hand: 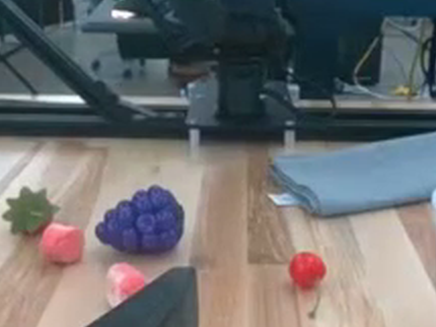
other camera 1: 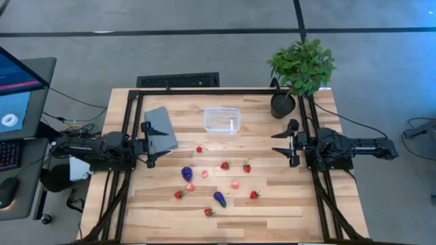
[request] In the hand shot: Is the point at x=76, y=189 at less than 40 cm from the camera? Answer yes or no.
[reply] No
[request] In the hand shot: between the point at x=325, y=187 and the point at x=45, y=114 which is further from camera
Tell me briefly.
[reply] The more distant is the point at x=45, y=114.
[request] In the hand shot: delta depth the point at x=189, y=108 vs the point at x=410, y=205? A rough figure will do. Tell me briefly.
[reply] Looks like 20 cm.
